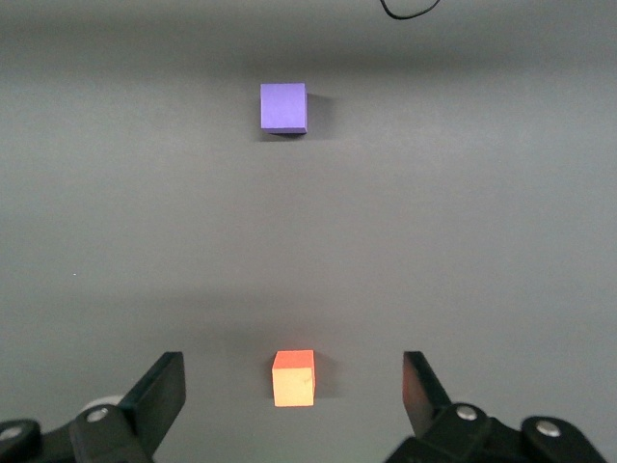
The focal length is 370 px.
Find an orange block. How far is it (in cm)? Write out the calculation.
Position in the image: (294, 379)
Edges: (293, 350), (293, 406)
Apparent size = 406 - 350 = 56 px
Physical size ≈ 8.4 cm
Distance = focal length · physical size / apparent size = 370 · 8.4 / 56 = 55.5 cm
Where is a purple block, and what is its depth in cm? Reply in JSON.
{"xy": [284, 107], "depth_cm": 51.6}
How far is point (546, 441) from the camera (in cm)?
9.1
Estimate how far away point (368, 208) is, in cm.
58.8
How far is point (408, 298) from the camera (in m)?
0.602
